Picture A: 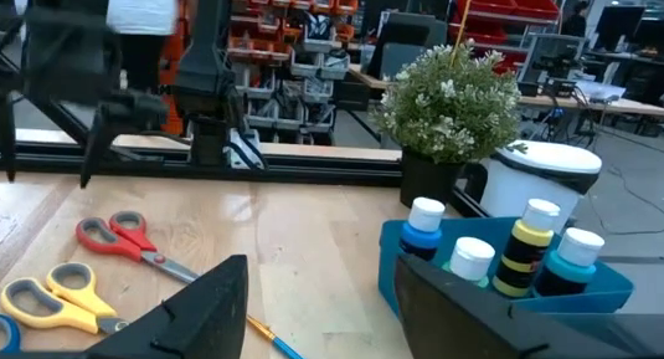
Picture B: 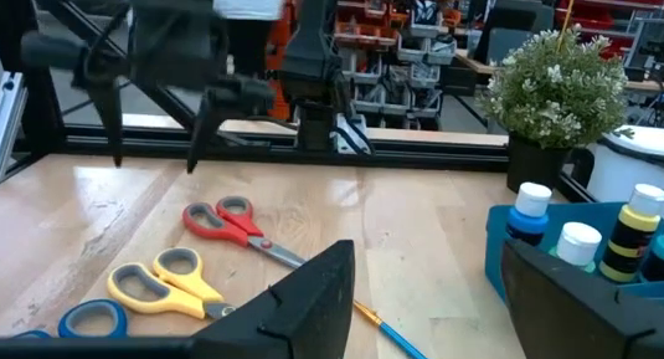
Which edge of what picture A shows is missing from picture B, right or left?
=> Right.
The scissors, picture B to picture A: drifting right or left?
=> Left.
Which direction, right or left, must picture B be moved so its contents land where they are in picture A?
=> Left.
